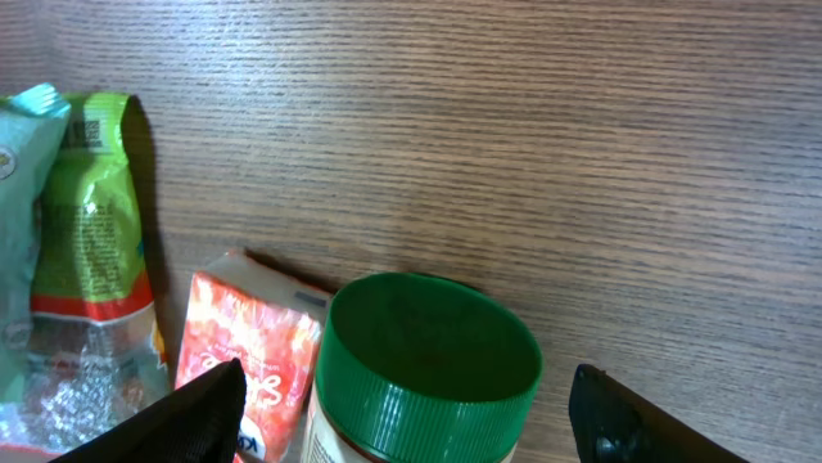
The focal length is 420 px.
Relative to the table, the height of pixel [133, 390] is 0.020 m.
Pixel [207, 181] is 0.000 m above the table.
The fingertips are 0.067 m off the table.
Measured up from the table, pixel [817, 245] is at 0.000 m.
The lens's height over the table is 0.146 m.
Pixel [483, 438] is 0.063 m above the table.
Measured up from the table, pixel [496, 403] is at 0.061 m.
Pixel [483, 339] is 0.040 m above the table.
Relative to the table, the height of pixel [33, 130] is 0.020 m.
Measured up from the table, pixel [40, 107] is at 0.016 m.
